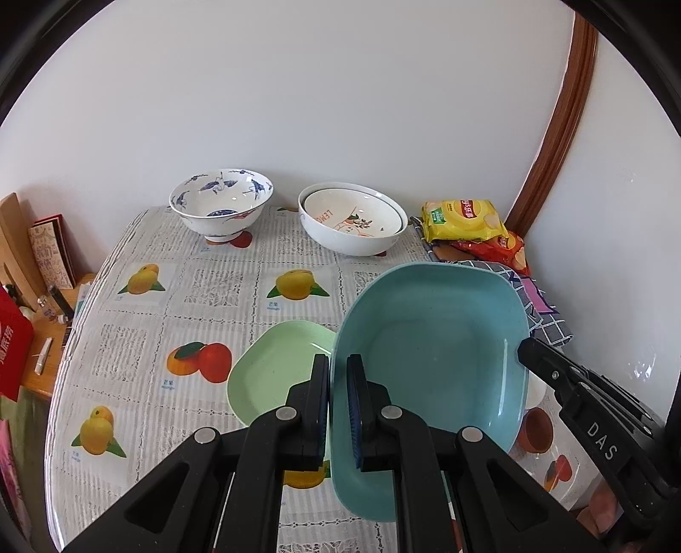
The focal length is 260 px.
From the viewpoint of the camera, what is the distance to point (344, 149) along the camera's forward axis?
467 millimetres

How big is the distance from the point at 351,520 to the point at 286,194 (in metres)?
0.56

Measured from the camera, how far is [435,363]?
155mm

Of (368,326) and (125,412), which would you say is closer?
(368,326)

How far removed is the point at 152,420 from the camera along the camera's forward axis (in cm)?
21.0

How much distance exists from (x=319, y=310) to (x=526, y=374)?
269mm

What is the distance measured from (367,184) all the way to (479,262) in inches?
11.18

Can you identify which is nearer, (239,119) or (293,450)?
(293,450)

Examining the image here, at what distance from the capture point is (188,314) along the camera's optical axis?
307mm

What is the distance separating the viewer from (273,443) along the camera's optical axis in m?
0.06

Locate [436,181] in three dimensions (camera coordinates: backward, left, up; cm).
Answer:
(-54.2, -23.5, 27.0)

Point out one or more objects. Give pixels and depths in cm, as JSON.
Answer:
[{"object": "blue-and-white patterned bowl", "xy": [221, 204], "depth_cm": 44.8}, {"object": "yellow chip bag", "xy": [463, 219], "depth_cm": 47.7}, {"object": "pale green plate", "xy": [277, 374], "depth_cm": 27.5}, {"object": "bench", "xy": [141, 323], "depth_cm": 28.0}]

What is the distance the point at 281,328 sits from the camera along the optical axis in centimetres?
29.1

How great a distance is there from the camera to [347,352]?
13.2cm

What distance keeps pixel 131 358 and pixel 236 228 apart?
246 mm

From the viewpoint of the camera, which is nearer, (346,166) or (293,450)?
(293,450)

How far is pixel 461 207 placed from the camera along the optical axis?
0.49 metres

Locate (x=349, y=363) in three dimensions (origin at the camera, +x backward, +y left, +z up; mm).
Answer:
(-111, -6, -29)
